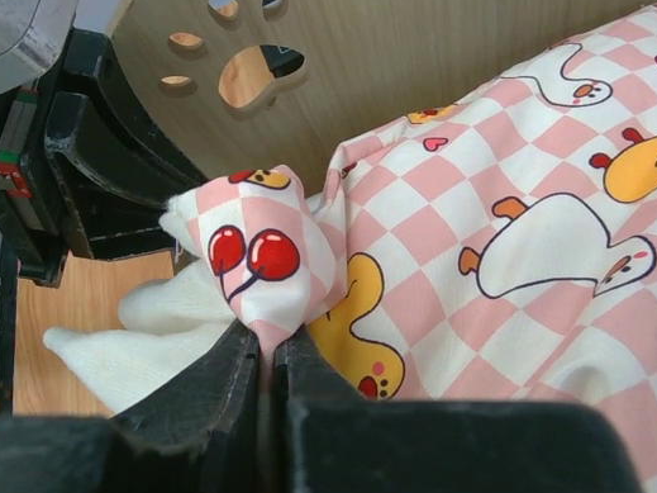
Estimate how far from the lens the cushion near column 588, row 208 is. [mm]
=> The depth is 169 mm.
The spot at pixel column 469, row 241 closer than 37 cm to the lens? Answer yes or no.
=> yes
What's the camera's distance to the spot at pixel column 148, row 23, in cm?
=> Estimated at 23.4 cm.
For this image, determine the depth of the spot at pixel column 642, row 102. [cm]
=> Roughly 19.4 cm.
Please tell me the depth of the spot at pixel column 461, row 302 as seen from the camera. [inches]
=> I'd estimate 6.2 in.
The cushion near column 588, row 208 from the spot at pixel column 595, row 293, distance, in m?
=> My estimate is 0.030 m.
